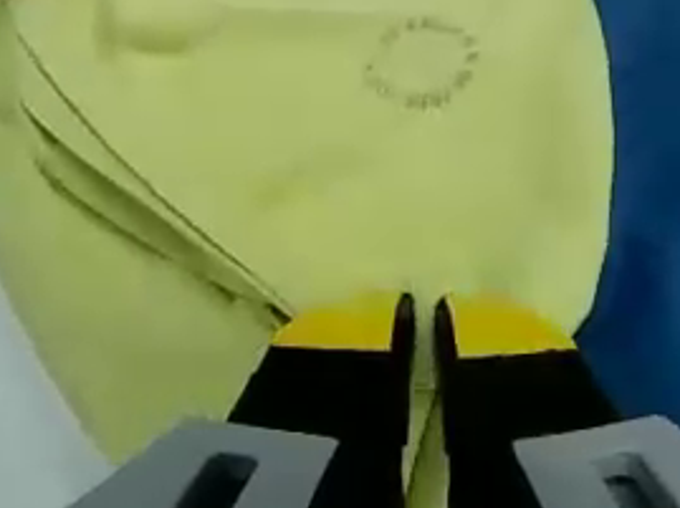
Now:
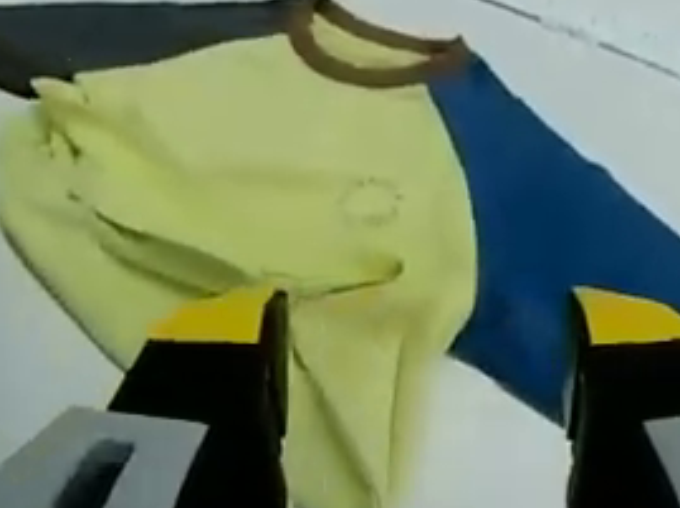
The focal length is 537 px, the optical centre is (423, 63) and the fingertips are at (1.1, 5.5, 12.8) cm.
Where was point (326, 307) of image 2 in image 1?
[327, 244]
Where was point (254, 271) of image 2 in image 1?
[213, 194]
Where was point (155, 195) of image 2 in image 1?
[103, 78]
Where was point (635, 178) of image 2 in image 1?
out of view
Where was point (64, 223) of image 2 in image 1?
out of view
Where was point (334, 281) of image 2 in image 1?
[348, 204]
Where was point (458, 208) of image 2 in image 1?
[582, 65]
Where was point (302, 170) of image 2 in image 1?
[324, 15]
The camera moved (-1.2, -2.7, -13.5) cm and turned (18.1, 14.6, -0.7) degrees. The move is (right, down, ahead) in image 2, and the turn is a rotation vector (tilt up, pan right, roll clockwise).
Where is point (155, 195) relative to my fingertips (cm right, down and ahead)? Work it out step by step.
Match in image 1: (103, 78)
Lens distortion: large, but it has little effect on this depth
Without the rotation = (103, 78) rotated by (-18.1, -14.6, 0.7) degrees = (-158, 275)
Disparity in x = -158 - 155 = -313 px
Pixels from centre = -158 - 423 = -581 px
Depth = (focal length * move right - pixels from centre * move ahead) / disparity = (537 * (-1.2) - (-581) * (-13.5)) / (-313) = (-644.4 - 7843.5) / (-313) = -8487.9 / (-313) = 27.1 cm
Right of the camera ~ -15.2 cm
Down from the camera ~ 7.5 cm
From the fingertips = (right, down, depth) - fingertips = (-15.2, 7.5, 27.1) - (1.1, 5.5, 12.8) = (-16.3, 2.0, 14.3) cm
Between the fingers? no
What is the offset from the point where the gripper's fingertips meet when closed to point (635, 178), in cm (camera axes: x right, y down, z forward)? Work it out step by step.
Match in image 1: out of view, so can't triangulate
Depth by eye ~ 31.1 cm
Right of the camera ~ 13.2 cm
Down from the camera ~ 7.2 cm
From the fingertips = (right, down, depth) - fingertips = (13.2, 7.2, 31.1) - (1.1, 5.5, 12.8) = (12.1, 1.7, 18.3) cm
Between the fingers? no
